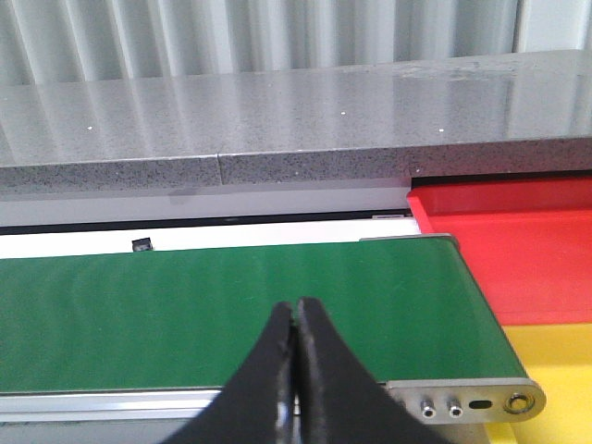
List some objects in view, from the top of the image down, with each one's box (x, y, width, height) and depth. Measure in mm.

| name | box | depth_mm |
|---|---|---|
| red plastic bin | [408, 178, 184, 147] | 477 |
| green board | [0, 237, 526, 156] | 296 |
| yellow plastic bin | [487, 324, 105, 120] | 330 |

